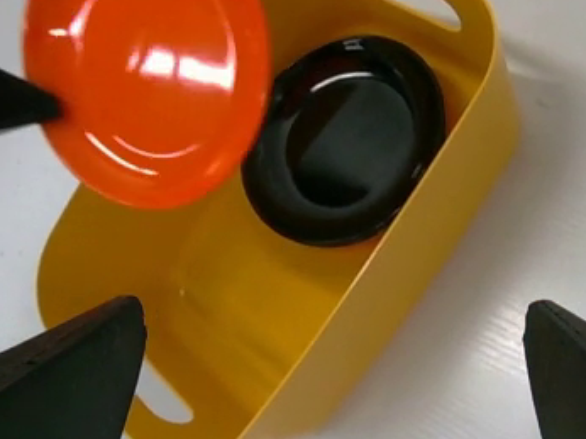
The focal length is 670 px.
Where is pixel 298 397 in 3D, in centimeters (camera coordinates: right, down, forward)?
(0.4, 9.7, 36.4)

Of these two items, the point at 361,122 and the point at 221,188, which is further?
the point at 221,188

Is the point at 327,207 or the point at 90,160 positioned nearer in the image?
the point at 90,160

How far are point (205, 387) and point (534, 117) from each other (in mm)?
286

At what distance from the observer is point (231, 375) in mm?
483

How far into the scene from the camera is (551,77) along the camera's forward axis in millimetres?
423

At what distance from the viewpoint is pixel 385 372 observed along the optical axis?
43.0 cm

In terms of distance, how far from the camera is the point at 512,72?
0.438m

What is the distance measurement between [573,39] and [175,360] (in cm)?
34.8

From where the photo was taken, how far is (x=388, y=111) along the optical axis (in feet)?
1.482

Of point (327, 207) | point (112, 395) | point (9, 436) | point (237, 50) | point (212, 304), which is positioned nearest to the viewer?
point (9, 436)

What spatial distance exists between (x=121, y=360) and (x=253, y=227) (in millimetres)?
370

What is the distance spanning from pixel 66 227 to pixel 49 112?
102mm

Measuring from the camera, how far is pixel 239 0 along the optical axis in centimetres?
31.8

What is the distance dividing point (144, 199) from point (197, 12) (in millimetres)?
99

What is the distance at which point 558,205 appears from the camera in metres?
0.399

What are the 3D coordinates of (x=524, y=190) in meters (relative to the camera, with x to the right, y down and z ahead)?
(0.147, -0.018, 0.412)

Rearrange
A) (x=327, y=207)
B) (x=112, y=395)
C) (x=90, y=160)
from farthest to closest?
(x=327, y=207)
(x=90, y=160)
(x=112, y=395)

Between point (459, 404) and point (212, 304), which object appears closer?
point (459, 404)

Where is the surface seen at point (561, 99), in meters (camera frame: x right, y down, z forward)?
(0.173, -0.078, 0.415)

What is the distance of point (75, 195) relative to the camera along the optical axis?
445mm

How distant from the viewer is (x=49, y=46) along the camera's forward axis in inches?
14.61

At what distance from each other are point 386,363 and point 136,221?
204 millimetres
